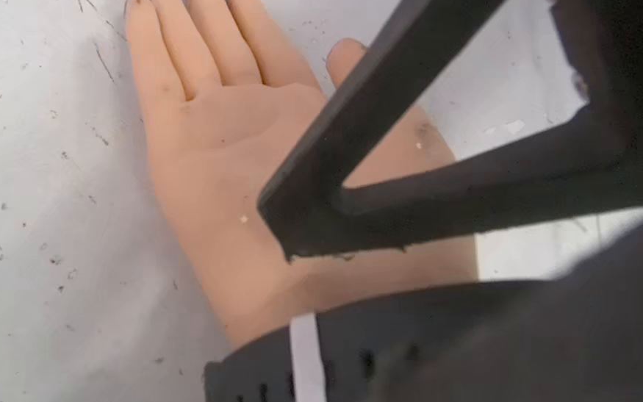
The point at (319, 176) and the point at (184, 289): which is further from the camera? Return JSON. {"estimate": "point at (184, 289)"}
The point at (142, 330) is how far from the point at (92, 355), in inches? Return JSON. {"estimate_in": 0.6}
Could you tell me how far apart the point at (319, 176) and the point at (153, 26) really are, in inches? Return JSON. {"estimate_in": 4.3}
Between the point at (153, 26) and the point at (159, 340), which is at greater depth? Return JSON. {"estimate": "point at (153, 26)"}
